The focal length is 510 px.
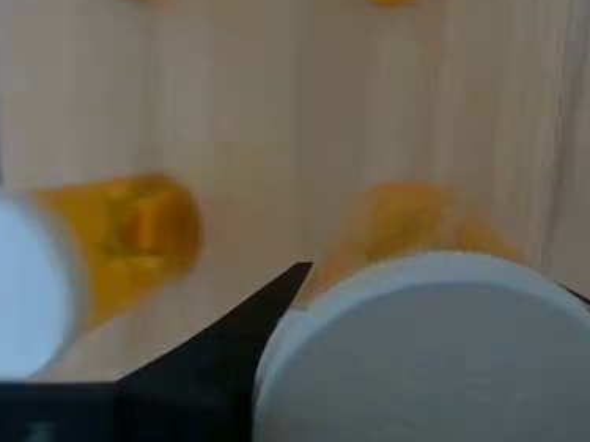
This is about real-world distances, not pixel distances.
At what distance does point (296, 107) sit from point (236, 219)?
0.045 metres

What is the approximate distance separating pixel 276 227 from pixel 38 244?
3.04 inches

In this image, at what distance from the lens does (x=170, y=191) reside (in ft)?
0.588

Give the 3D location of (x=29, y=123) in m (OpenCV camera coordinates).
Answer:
(-0.093, -0.035, 0.194)

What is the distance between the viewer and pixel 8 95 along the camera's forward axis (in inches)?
7.64

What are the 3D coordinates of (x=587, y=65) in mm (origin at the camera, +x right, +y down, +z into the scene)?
(88, -47, 140)

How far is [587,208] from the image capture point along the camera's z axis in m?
0.149

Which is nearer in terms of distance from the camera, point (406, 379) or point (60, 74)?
point (406, 379)

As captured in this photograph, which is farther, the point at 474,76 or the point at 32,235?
the point at 474,76

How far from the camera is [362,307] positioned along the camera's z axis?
0.185ft

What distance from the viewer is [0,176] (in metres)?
0.202

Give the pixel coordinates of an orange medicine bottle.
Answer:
[405, 236]

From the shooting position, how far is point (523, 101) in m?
0.147

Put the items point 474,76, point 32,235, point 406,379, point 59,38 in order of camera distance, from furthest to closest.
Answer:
point 59,38, point 474,76, point 32,235, point 406,379

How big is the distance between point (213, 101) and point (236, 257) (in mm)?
54

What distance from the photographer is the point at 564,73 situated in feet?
0.466

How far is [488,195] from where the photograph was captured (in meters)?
0.157

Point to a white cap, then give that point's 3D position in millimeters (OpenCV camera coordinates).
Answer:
(452, 364), at (18, 16, 56)
